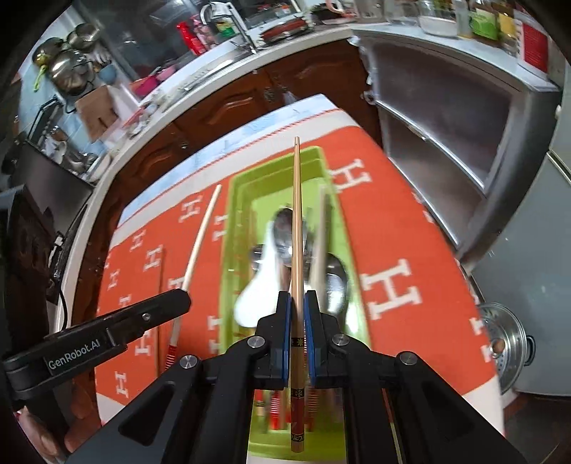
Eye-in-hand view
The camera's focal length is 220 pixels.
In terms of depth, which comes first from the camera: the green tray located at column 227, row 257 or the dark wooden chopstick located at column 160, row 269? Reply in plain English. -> That's the green tray.
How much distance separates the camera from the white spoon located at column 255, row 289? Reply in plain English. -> Its depth is about 20 cm.
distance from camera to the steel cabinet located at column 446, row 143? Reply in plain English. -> Estimated at 46 cm.
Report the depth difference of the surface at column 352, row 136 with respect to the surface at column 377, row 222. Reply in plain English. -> by 8 cm
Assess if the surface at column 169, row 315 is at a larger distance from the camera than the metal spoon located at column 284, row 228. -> No.
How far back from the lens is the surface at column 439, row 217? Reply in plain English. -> Roughly 72 cm from the viewpoint.
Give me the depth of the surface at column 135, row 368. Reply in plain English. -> Around 24 cm.
